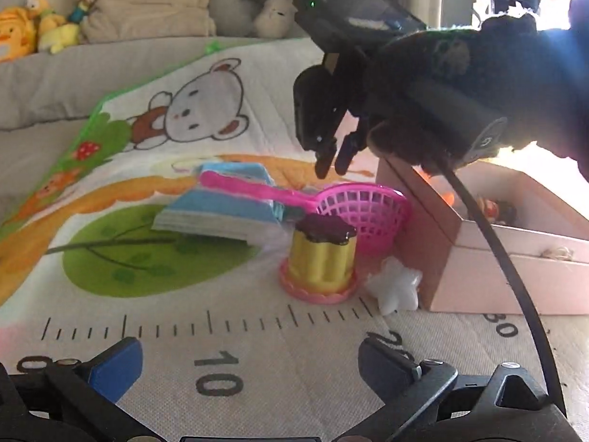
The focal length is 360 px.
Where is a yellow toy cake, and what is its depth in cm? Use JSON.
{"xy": [320, 257], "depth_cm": 22.1}
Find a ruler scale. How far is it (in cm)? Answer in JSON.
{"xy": [219, 376], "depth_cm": 17.4}
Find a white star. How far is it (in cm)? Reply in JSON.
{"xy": [394, 290], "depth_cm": 21.5}
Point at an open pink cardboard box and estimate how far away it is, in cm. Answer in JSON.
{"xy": [479, 276], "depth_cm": 19.9}
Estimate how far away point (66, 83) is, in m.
1.05
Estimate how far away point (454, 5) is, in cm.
85.5
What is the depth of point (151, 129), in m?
0.68
